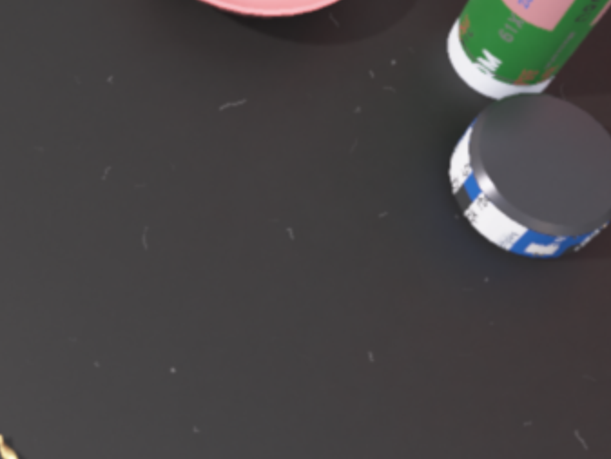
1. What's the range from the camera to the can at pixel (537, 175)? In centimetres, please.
57.2 cm
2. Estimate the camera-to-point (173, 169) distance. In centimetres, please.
56.4 cm
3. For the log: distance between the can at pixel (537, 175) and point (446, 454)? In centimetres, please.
14.9 cm
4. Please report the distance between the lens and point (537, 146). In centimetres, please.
58.0 cm
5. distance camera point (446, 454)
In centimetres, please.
53.4 cm
